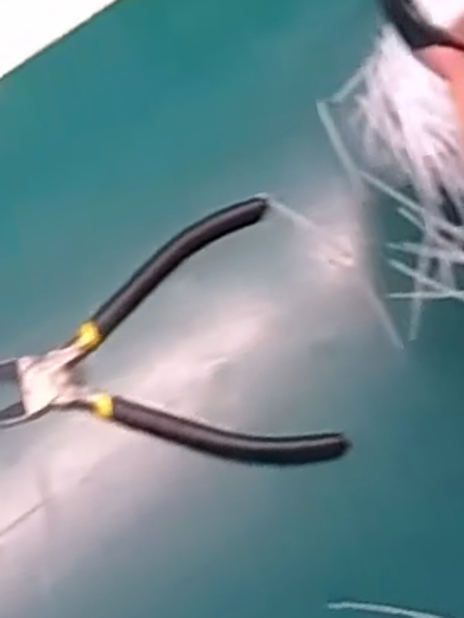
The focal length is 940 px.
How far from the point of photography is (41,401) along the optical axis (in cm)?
40.5

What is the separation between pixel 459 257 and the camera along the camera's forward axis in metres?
0.44

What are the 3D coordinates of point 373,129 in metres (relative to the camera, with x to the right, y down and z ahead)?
(0.069, -0.088, 0.457)

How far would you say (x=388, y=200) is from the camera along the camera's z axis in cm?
45.1

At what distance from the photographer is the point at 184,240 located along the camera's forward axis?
434 mm

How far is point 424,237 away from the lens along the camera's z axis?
44.5 cm

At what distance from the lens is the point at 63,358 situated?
1.335 ft

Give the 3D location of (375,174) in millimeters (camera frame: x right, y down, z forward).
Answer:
(68, -65, 453)

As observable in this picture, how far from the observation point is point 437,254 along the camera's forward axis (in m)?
0.44

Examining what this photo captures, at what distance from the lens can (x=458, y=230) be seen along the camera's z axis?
44.7 centimetres

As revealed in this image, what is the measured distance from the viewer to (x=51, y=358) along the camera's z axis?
0.41 meters

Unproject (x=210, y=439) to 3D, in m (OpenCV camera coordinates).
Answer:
(-0.010, 0.054, 0.406)
